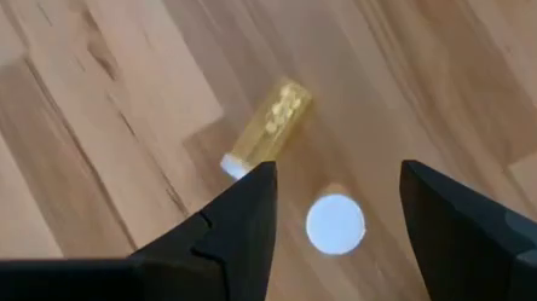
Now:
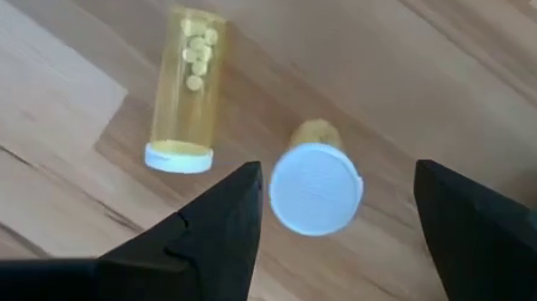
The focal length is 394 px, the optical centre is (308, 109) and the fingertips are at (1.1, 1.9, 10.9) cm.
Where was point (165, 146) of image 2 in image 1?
[237, 161]
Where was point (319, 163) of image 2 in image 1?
[341, 206]
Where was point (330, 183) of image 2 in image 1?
[345, 220]
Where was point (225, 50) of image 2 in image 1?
[301, 115]
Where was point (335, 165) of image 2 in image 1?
[351, 209]
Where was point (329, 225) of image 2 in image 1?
[338, 246]
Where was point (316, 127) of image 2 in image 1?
[340, 189]
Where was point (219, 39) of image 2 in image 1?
[300, 107]
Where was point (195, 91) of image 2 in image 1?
[270, 133]
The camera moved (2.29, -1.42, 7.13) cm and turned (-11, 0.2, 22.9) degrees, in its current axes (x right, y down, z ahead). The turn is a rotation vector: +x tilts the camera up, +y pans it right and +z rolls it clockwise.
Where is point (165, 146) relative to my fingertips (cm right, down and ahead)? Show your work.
Same point in image 1: (237, 161)
Lens distortion: small
Corrected for the turn = (237, 161) rotated by (11, -0.2, -22.9) degrees = (247, 111)
Shift in x = 247 - 165 = 82 px
Pixels from centre = 247 - 308 = -61 px
Depth = (focal length * move right - pixels from centre * move ahead) / shift = (394 * 2.29 - (-61) * 7.13) / 82 = (902.26 - (-434.93)) / 82 = 1337.19 / 82 = 16.3 cm
Right of the camera = (x - centre x) * depth / focal length = (165 - 308) * 16.3 / 394 = -5.9 cm
Down from the camera = (y - centre y) * depth / focal length = (146 - 109) * 16.3 / 394 = 1.5 cm
Offset = (right, down, depth) - fingertips = (-5.9, 1.5, 16.3) - (1.1, 1.9, 10.9) = (-7.0, -0.4, 5.4) cm
Between the fingers? no
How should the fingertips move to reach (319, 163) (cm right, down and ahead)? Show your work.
Same point in image 1: (341, 206)
Lens distortion: small
Corrected for the turn = (341, 206) rotated by (11, -0.2, -22.9) degrees = (358, 111)
Shift in y = 111 - 163 = -52 px
Pixels from centre = 111 - 109 = 2 px
Depth = (focal length * move down - pixels from centre * move ahead) / shift = (394 * (-1.42) - 2 * 7.13) / (-52) = (-559.48 - 14.26) / (-52) = -573.74 / (-52) = 11.0 cm
Right of the camera = (x - centre x) * depth / focal length = (319 - 308) * 11.0 / 394 = 0.3 cm
Down from the camera = (y - centre y) * depth / focal length = (163 - 109) * 11.0 / 394 = 1.5 cm
Offset = (right, down, depth) - fingertips = (0.3, 1.5, 11.0) - (1.1, 1.9, 10.9) = (-0.8, -0.4, 0.1) cm
Between the fingers? yes
